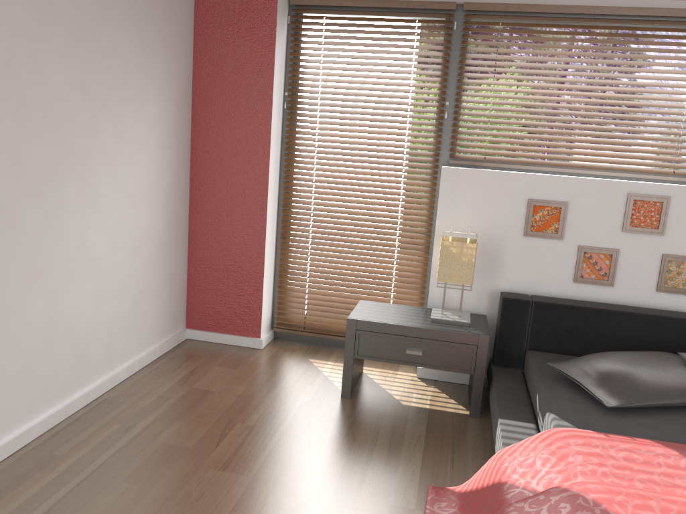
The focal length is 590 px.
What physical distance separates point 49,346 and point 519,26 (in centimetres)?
284

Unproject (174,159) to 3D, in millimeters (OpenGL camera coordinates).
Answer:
(-960, 555, -3385)

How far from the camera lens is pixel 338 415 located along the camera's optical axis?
2.85 meters

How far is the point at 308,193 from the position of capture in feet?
11.9

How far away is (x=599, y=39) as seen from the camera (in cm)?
321

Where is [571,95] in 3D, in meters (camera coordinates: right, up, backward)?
(1.25, 0.89, -3.26)

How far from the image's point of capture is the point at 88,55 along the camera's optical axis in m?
2.53

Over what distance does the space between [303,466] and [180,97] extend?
2.16m

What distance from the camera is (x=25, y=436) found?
7.78 feet

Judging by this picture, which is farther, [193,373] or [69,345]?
[193,373]

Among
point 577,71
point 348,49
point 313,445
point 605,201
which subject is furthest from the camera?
point 348,49

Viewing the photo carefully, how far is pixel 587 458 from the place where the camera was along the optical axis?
6.30ft

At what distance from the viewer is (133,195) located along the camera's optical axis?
3001 mm

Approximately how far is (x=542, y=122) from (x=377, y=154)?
959 millimetres

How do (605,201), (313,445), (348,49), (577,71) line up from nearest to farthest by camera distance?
(313,445) → (605,201) → (577,71) → (348,49)

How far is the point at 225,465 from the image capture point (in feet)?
7.68

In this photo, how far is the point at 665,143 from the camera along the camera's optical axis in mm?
3232

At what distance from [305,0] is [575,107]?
64.9 inches

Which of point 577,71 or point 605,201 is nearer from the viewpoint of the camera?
point 605,201

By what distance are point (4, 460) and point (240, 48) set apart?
2387 mm

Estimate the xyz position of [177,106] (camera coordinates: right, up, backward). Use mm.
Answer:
(-935, 852, -3349)

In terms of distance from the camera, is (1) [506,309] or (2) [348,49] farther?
(2) [348,49]

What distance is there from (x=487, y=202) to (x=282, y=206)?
4.14 feet
